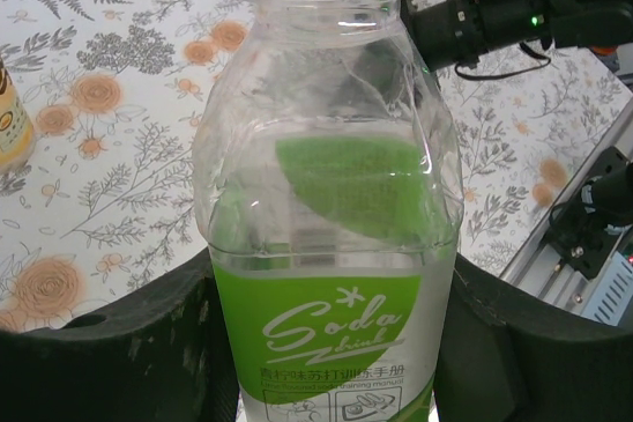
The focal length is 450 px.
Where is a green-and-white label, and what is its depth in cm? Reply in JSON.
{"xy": [336, 352], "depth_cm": 9.4}
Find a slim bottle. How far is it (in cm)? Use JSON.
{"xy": [328, 190], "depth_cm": 8.2}
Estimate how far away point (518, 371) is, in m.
0.068
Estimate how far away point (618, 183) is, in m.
0.490
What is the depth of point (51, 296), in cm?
32.9
